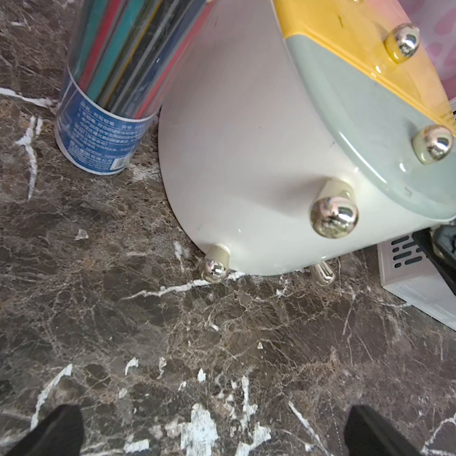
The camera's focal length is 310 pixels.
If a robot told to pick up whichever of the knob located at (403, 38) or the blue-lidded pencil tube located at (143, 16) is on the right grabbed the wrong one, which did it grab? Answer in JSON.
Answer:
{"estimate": "the blue-lidded pencil tube"}
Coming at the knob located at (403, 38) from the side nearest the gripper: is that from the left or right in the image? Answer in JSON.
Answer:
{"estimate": "left"}
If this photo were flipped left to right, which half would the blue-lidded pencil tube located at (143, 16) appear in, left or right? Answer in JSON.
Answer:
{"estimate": "right"}
